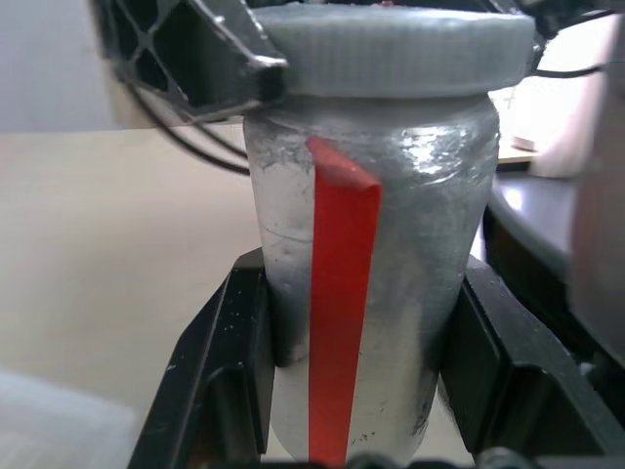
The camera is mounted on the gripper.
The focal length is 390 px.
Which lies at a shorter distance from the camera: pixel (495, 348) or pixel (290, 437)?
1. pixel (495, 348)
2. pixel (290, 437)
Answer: 1
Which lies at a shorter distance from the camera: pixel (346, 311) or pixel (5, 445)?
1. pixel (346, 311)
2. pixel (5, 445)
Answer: 1
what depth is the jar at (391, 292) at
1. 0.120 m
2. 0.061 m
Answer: 2
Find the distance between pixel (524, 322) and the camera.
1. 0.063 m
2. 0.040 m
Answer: 1
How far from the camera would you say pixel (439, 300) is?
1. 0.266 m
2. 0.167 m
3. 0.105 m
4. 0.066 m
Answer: 4
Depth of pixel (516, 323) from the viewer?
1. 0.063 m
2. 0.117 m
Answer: 1
